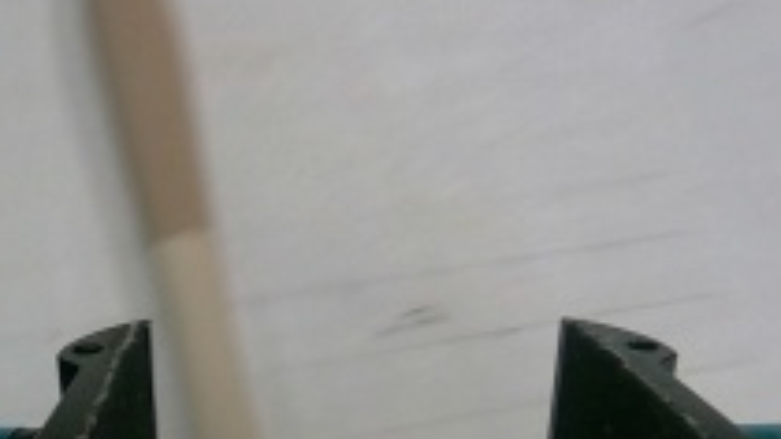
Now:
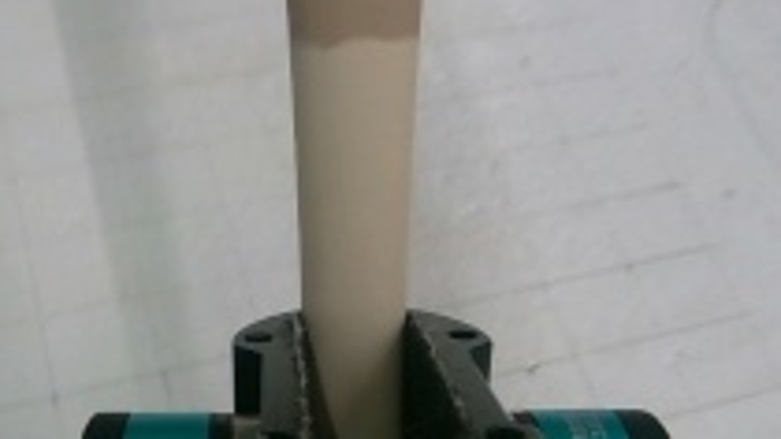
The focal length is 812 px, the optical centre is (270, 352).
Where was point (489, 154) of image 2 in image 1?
[477, 141]
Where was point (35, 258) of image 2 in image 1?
[46, 211]
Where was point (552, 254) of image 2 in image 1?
[534, 231]
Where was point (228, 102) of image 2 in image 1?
[235, 85]
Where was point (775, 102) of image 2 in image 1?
[753, 108]
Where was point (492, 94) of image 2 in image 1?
[483, 90]
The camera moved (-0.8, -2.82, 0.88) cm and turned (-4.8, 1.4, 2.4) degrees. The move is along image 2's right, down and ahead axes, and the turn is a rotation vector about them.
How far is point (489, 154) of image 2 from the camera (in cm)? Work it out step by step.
In image 1: (477, 141)
Lens distortion: small
Corrected for the turn = (477, 141) rotated by (4.8, -1.4, -2.4) degrees = (451, 60)
Disparity in y = 60 - 154 = -94 px
Pixels from centre = 60 - 352 = -292 px
Depth = (focal length * move down - pixels from centre * move ahead) / disparity = (812 * (-2.82) - (-292) * 0.88) / (-94) = (-2289.84 - (-256.96)) / (-94) = -2032.88 / (-94) = 21.6 cm
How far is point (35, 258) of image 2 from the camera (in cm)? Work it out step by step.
In image 1: (46, 211)
Lens distortion: small
Corrected for the turn = (46, 211) rotated by (4.8, -1.4, -2.4) degrees = (13, 149)
Disparity in y = 149 - 258 = -109 px
Pixels from centre = 149 - 352 = -203 px
Depth = (focal length * move down - pixels from centre * move ahead) / disparity = (812 * (-2.82) - (-203) * 0.88) / (-109) = (-2289.84 - (-178.64)) / (-109) = -2111.2 / (-109) = 19.4 cm
